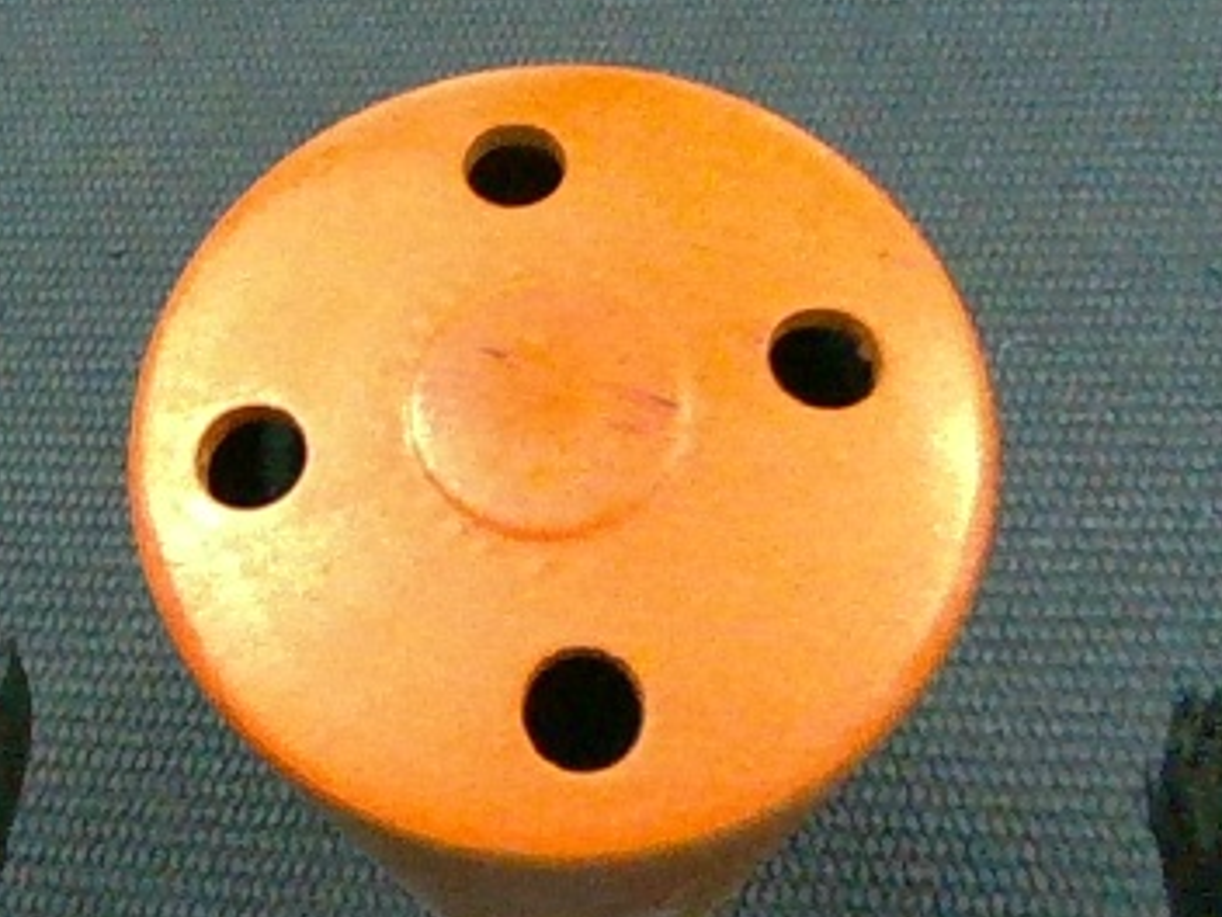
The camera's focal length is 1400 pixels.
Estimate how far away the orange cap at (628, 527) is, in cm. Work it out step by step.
Actual size ≈ 4.6 cm
Edge pixels: (268, 176), (862, 756)
Size in the image = √((862 - 268)² + (756 - 176)²) = 830 px
Distance = focal length · actual size / size in the image = 1400 · 4.6 / 830 = 7.8 cm
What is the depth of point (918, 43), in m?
0.182
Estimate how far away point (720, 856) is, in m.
0.073
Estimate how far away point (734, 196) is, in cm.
7.9
